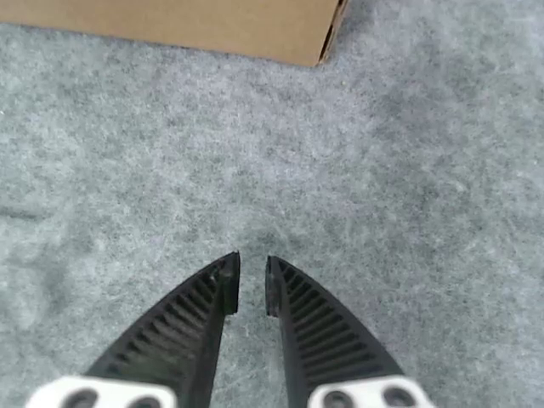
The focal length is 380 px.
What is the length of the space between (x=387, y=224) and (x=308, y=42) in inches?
2.92

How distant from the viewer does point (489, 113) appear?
155mm

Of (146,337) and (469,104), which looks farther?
(469,104)

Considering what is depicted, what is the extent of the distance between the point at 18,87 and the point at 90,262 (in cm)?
7.6

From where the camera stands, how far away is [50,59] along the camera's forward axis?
0.153 m

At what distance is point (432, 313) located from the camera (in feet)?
0.469

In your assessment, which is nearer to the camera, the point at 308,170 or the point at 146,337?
the point at 146,337

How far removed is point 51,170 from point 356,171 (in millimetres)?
117

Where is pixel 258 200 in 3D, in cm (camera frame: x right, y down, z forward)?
(-0.8, -0.2, 14.7)

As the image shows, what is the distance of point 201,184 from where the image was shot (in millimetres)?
148

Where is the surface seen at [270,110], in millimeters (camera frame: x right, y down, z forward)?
(-4, -38, 153)

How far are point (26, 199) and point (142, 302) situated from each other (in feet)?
0.192

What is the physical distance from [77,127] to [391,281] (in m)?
0.134

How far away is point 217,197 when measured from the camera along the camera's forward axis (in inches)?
5.78

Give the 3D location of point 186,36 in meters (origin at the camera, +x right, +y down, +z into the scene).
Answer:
(-0.036, -0.064, 0.148)

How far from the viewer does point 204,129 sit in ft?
0.495

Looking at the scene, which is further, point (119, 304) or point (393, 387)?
point (119, 304)

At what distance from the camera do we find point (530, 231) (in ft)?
0.488

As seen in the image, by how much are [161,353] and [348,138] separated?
0.104 metres

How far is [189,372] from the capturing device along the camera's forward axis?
7.8 centimetres

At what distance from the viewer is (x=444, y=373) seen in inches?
5.51
